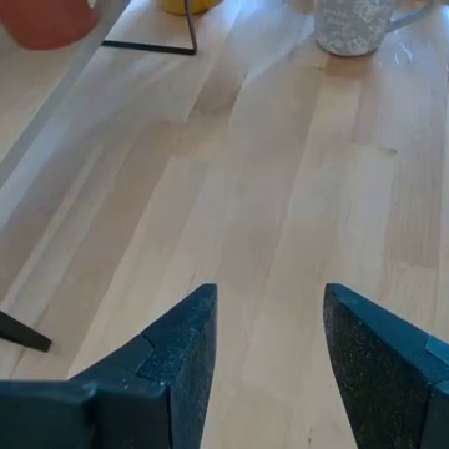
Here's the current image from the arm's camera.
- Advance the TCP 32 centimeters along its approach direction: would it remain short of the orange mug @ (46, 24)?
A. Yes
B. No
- B
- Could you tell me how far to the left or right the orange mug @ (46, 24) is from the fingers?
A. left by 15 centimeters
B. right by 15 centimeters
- A
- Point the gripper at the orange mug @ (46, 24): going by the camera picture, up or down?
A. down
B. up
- B
